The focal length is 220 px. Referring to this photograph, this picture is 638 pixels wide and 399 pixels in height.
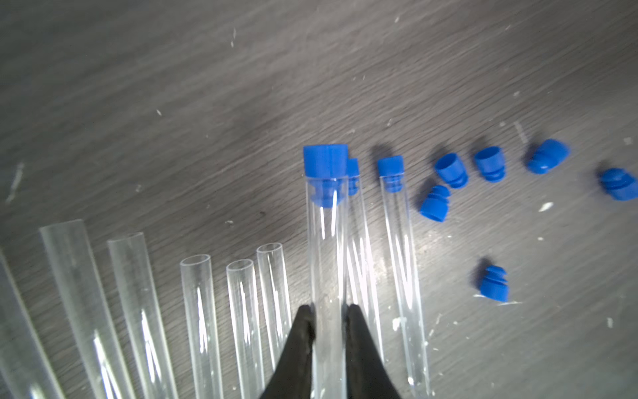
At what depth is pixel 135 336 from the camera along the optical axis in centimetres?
13.5

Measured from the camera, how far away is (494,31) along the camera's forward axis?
148 millimetres

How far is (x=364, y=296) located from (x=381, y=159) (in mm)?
87

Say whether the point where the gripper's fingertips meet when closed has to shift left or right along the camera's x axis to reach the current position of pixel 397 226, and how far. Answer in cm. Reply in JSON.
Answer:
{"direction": "right", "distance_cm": 5.1}

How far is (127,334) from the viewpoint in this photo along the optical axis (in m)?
0.134

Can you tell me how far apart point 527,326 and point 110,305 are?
29.1 cm

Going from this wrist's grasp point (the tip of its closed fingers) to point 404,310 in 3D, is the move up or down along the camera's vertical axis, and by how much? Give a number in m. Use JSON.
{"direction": "down", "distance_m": 0.026}

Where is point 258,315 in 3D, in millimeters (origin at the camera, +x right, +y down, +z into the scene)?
(-40, 73, 144)

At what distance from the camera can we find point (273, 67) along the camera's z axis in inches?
5.20

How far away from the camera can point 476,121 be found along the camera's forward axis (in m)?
0.152

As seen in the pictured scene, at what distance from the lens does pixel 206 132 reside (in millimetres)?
130

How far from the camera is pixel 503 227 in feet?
0.533

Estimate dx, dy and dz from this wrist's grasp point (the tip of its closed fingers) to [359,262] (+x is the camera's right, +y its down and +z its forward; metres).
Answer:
(0.025, -0.008, 0.054)

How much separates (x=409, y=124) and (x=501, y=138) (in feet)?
0.227

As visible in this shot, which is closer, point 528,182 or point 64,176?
point 64,176

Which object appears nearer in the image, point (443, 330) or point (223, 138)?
point (223, 138)

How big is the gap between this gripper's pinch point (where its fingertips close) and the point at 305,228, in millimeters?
57

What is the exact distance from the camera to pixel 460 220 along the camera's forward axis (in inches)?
6.20

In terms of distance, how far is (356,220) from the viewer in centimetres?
14.7

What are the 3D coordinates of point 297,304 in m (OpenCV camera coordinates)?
(-0.016, 0.068, 0.147)

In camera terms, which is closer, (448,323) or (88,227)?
(88,227)

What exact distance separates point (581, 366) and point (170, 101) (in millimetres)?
356

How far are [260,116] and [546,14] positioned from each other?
20.5 cm

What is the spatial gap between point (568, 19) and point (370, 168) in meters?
0.171

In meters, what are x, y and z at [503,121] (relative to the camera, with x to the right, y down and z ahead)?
(0.127, -0.047, 0.155)
